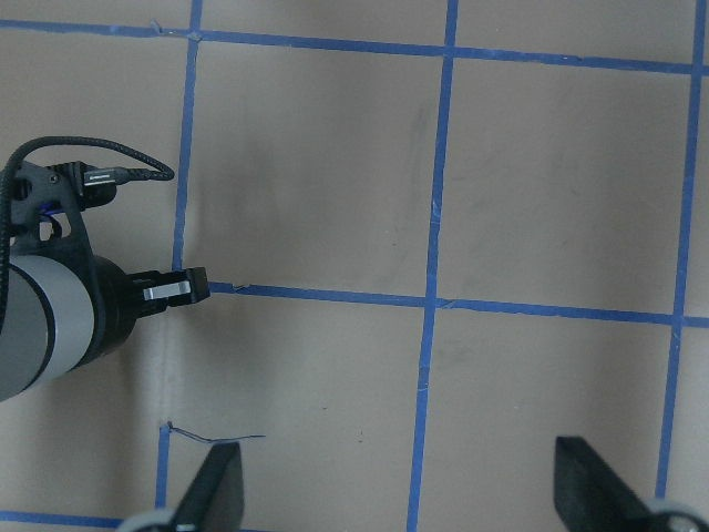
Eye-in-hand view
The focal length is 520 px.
lens-to-surface at [448, 403] distance:
498 millimetres
camera range to the surface at [222, 220]:
495 millimetres
the surface at [252, 191] distance to camera:
494 millimetres
